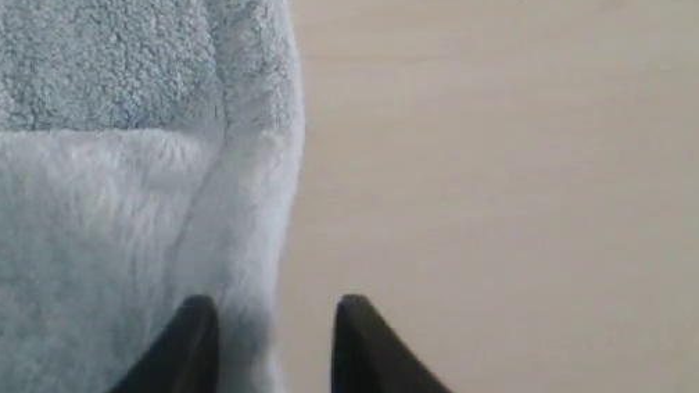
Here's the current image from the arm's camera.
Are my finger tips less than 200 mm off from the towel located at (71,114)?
yes
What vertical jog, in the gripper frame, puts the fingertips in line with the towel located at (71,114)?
25 mm up
